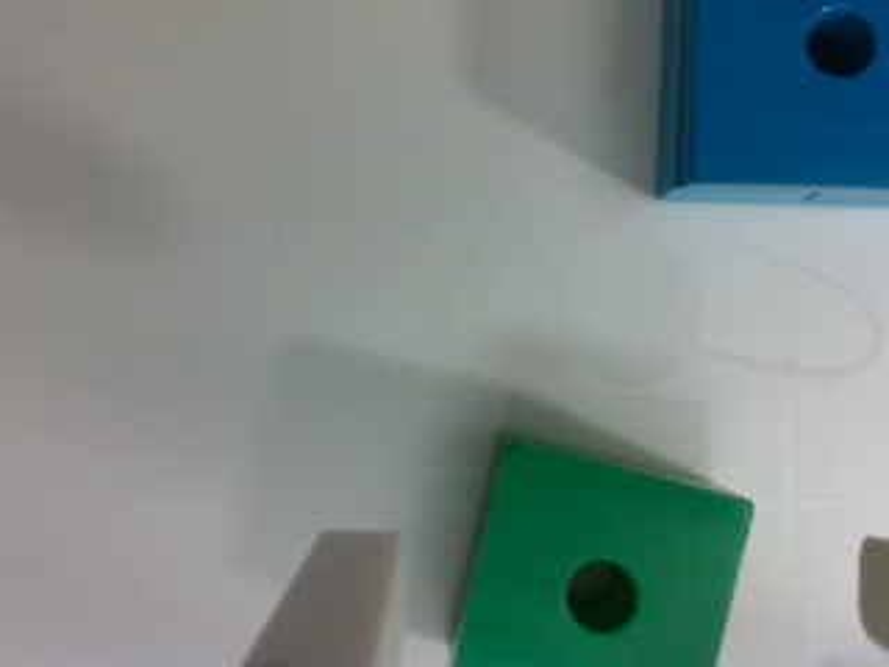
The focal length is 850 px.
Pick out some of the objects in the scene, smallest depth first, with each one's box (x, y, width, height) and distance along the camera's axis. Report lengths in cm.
1. green block: [456, 434, 297, 233], 19.9 cm
2. blue block: [658, 0, 231, 206], 20.1 cm

